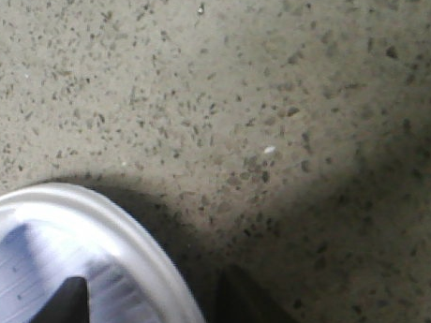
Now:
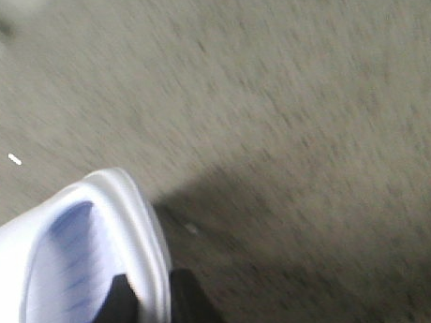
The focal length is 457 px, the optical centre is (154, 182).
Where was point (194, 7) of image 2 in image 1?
out of view
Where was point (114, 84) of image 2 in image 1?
out of view
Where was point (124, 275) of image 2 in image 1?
moved
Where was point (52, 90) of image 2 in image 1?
out of view
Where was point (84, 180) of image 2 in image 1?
moved
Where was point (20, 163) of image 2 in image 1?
out of view
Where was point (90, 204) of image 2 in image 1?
moved
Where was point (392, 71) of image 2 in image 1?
out of view
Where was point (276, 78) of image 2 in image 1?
out of view
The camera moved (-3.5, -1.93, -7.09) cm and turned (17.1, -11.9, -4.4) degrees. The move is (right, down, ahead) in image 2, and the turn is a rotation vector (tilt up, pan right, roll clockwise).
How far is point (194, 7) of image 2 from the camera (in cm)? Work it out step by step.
Match in image 1: out of view, so can't triangulate
Estimated depth ≈ 31.9 cm
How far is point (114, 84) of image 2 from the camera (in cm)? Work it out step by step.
Match in image 1: out of view, so can't triangulate
Estimated depth ≈ 35.1 cm
